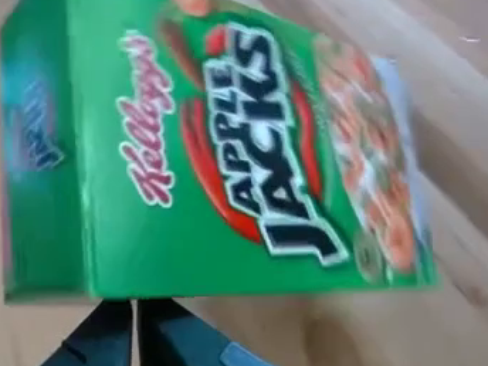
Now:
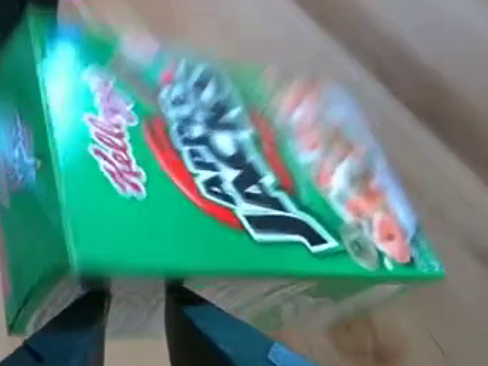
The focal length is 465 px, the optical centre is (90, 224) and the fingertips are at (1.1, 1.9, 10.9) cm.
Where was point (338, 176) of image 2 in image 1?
[365, 173]
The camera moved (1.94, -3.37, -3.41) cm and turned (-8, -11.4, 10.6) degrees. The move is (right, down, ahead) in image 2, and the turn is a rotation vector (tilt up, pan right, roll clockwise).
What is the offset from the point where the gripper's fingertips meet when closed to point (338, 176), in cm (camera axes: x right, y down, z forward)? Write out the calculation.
Same point in image 1: (365, 173)
Lens distortion: small
Without the rotation = (365, 173) rotated by (8, 11.4, -10.6) degrees = (498, 22)
Shift in x = 498 − 338 = 160 px
Pixels from centre = 498 − 90 = 408 px
Depth = (focal length × move right − pixels from centre × move ahead) / shift = (465 × 1.94 − 408 × (-3.41)) / 160 = (902.1 − (-1391.28)) / 160 = 2293.38 / 160 = 14.3 cm
Right of the camera = (x − centre x) × depth / focal length = (338 − 90) × 14.3 / 465 = 7.6 cm
Down from the camera = (y − centre y) × depth / focal length = (176 − 224) × 14.3 / 465 = -1.5 cm
From the fingertips = (right, down, depth) − fingertips = (7.6, -1.5, 14.3) − (1.1, 1.9, 10.9) = (6.5, -3.4, 3.4) cm
Between the fingers? no
